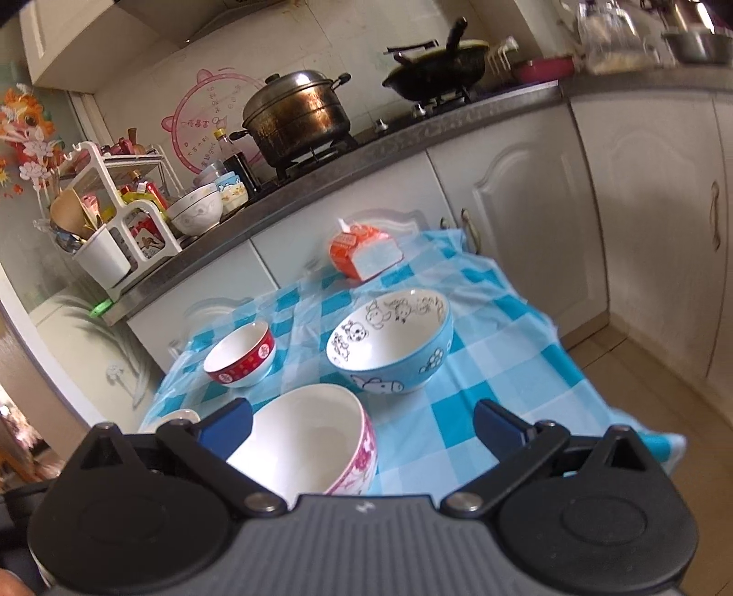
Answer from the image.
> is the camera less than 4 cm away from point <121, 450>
Nope.
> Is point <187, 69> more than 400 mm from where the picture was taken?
Yep.
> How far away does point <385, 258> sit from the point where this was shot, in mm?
559 mm.
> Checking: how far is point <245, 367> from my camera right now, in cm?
40.3 cm.
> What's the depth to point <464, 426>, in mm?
248 mm.
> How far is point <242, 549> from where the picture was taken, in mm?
43 mm.
